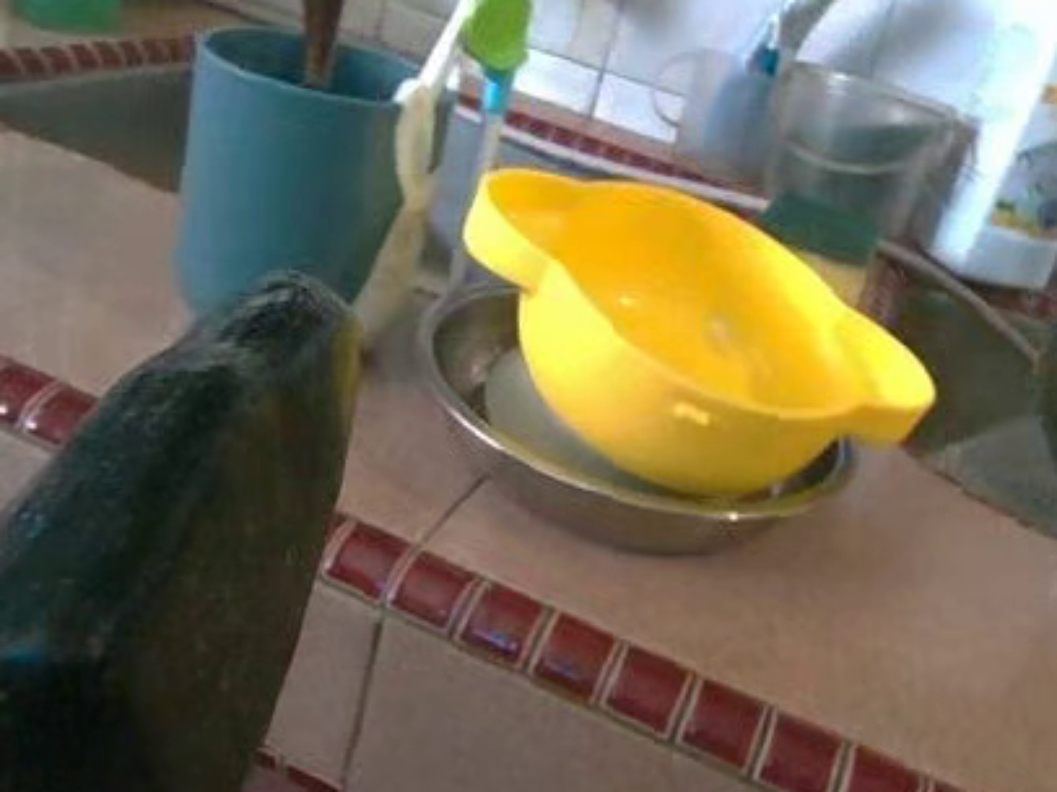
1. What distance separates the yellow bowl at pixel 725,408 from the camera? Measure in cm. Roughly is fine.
Looks like 27 cm.
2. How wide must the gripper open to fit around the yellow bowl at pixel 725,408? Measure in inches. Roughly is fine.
Approximately 5 in.
